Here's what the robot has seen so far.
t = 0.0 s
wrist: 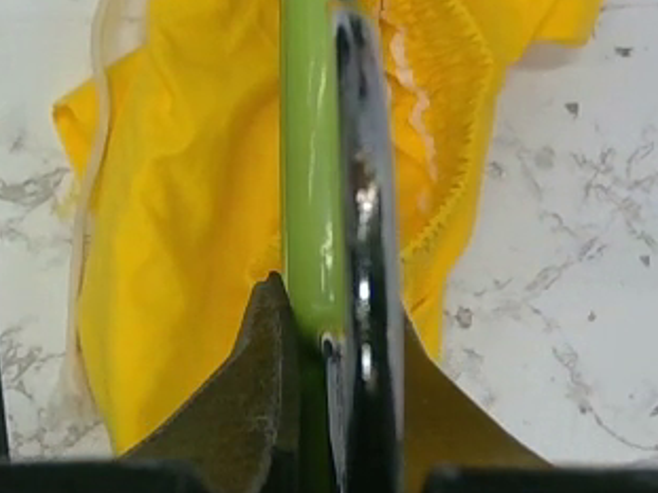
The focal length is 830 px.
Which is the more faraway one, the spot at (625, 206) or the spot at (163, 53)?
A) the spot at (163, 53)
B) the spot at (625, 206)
B
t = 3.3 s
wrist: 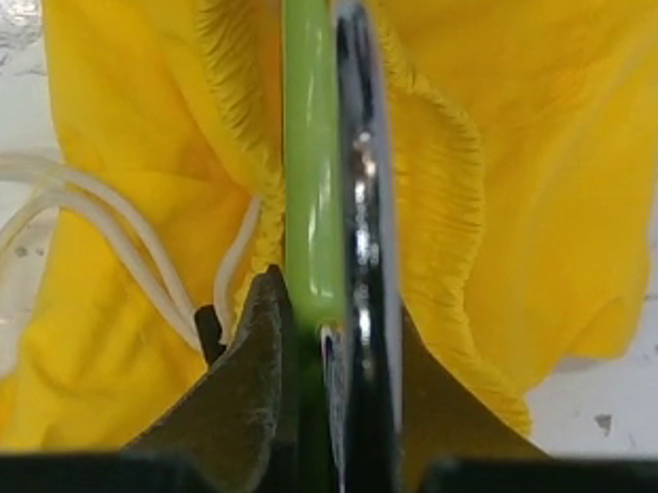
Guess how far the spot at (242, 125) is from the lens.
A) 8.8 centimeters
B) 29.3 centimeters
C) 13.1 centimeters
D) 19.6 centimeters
D
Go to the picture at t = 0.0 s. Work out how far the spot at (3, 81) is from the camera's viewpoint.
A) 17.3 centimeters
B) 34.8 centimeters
B
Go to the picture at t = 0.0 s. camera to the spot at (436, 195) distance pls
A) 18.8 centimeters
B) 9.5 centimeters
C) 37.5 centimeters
C
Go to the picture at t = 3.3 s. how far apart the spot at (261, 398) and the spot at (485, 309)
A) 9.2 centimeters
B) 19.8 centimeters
B
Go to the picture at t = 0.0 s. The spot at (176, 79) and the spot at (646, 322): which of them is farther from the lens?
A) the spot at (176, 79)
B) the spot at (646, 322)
B
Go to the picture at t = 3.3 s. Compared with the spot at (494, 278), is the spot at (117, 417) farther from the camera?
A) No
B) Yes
A
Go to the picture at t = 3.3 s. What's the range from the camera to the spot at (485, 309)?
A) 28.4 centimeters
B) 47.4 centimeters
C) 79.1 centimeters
A
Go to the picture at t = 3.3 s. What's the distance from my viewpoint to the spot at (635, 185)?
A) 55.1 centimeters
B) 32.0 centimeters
B
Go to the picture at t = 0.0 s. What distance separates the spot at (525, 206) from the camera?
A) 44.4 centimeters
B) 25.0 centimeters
A
